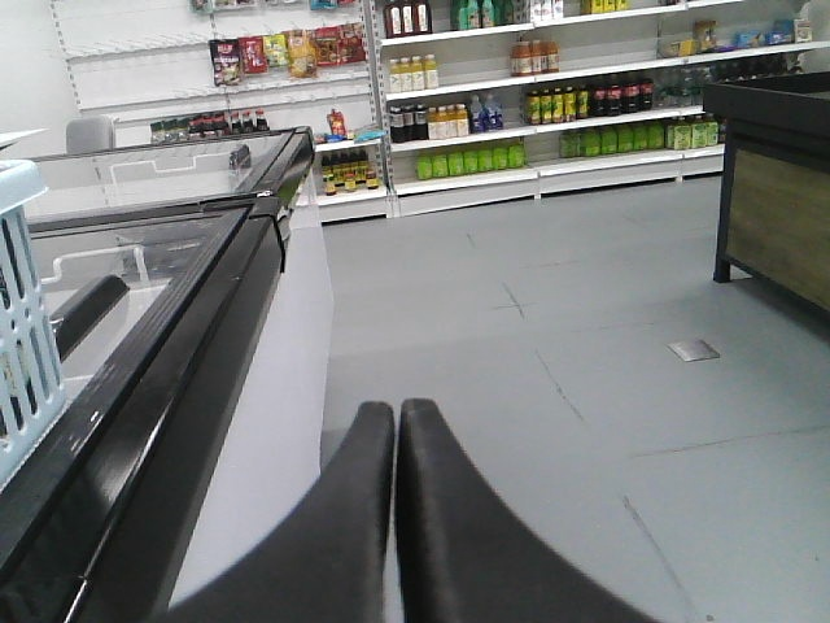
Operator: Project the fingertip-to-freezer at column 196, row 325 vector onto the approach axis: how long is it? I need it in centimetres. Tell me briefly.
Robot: 38.0 centimetres more.
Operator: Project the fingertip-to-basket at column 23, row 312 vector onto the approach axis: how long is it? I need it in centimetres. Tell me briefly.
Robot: 23.6 centimetres more.
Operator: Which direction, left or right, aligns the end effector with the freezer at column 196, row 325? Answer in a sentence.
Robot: Pretty sure it's left.
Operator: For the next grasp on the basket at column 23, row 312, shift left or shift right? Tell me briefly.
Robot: Left, as far as I can tell.
